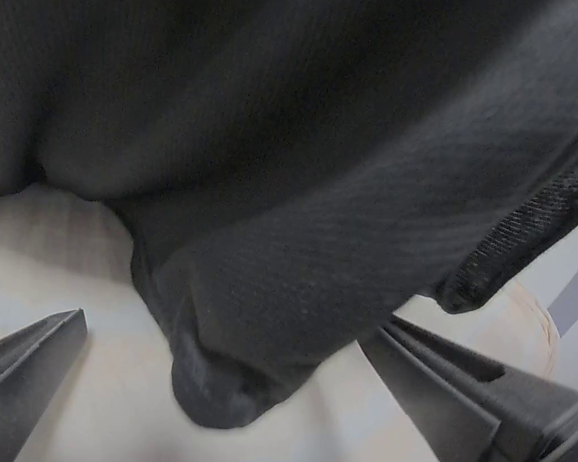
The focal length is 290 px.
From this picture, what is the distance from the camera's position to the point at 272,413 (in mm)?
113

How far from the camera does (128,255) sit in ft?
0.425

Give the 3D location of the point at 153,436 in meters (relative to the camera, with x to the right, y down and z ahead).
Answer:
(-0.040, 0.071, 0.083)

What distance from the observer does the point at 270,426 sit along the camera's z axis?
109mm

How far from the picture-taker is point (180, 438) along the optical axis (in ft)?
0.287

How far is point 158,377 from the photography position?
0.320 feet

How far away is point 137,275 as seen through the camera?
11.9cm

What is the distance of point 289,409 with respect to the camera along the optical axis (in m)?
0.119

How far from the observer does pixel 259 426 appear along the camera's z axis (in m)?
0.106

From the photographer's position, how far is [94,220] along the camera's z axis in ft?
0.424
